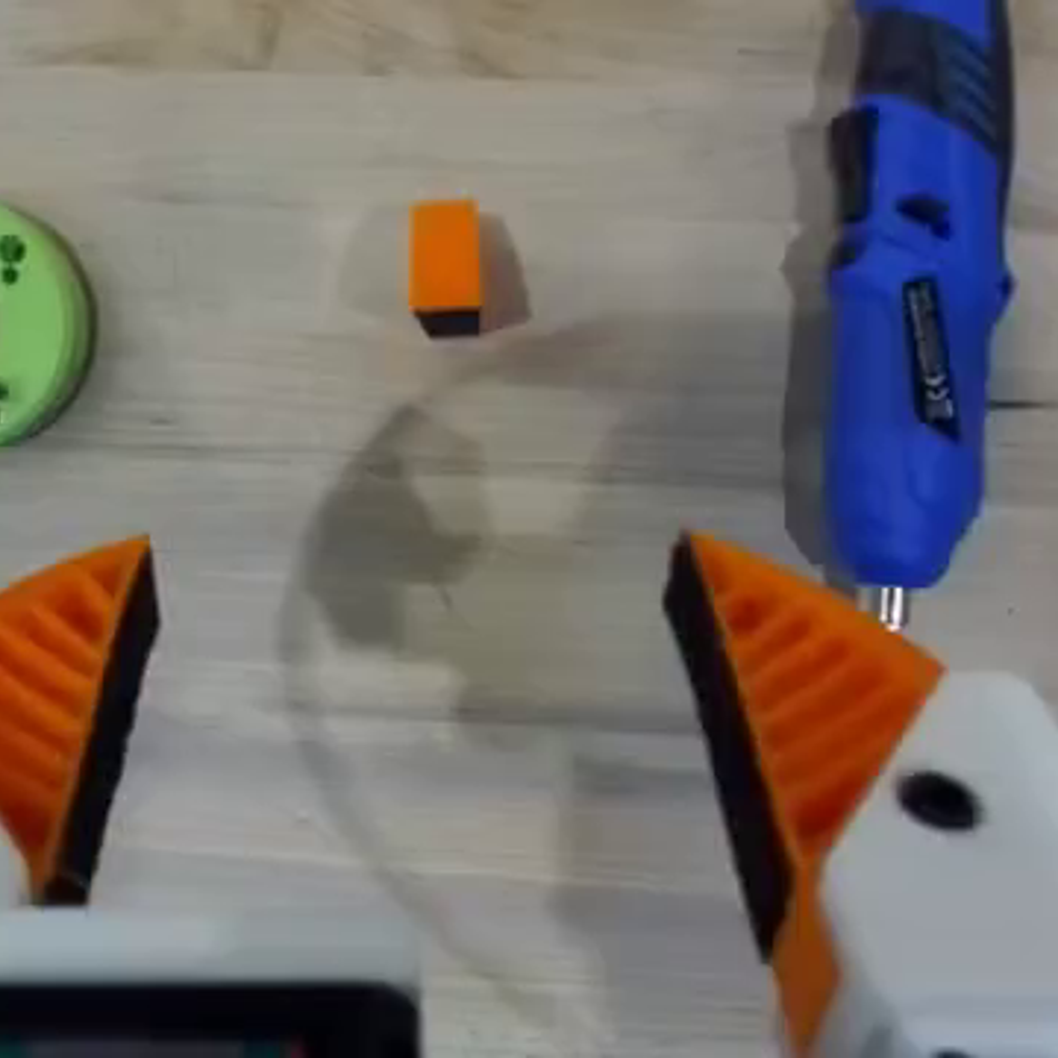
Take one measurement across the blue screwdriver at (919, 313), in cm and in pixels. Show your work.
Real size ≈ 4.9 cm
Opposite edges: (834, 313), (1001, 314)
Size in the image = √((1001 - 834)² + (314 - 313)²) = 167 px
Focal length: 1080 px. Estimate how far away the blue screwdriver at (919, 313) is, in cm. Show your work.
Distance from the camera = focal length · real size / size in the image = 1080 · 4.9 / 167 = 31.7 cm
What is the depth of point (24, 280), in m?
0.366
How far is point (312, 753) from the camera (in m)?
0.393
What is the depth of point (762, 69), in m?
0.363
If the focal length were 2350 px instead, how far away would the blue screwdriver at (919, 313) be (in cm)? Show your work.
Distance from the camera = focal length · real size / size in the image = 2350 · 4.9 / 167 = 69.0 cm
